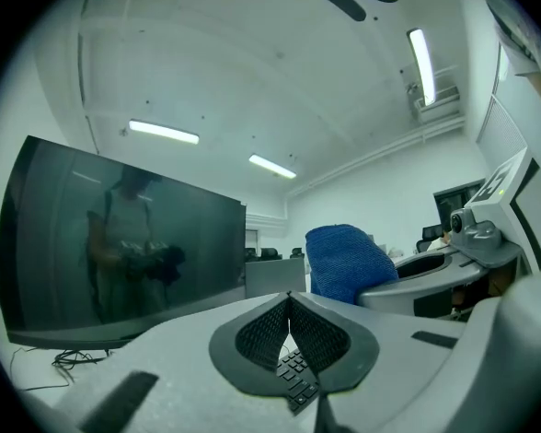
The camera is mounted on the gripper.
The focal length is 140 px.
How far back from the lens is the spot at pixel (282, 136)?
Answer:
2.82 m.
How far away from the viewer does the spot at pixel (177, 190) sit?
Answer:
0.31 m.
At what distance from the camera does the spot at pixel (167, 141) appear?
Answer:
2.51 m.
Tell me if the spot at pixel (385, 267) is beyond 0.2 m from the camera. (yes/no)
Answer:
No.
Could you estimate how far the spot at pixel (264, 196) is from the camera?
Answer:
4.18 m.
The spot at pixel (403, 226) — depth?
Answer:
1.99 m.
